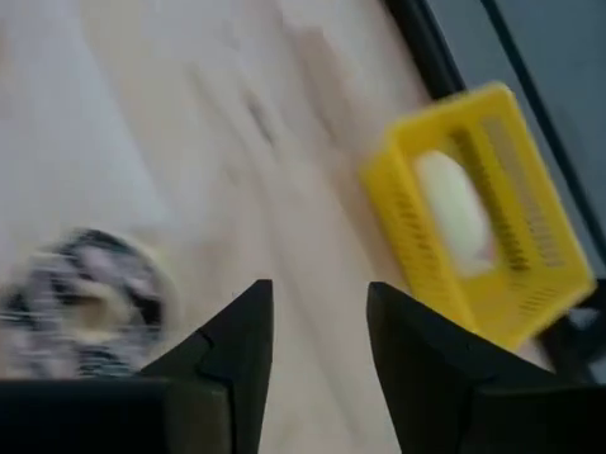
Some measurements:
1. Hey, how wide's the yellow basket in meters? Round it. Return JSON.
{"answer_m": 0.11}
2. How far off is the yellow basket from whoever took this picture in meters? Round it. Return JSON.
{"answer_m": 0.30}
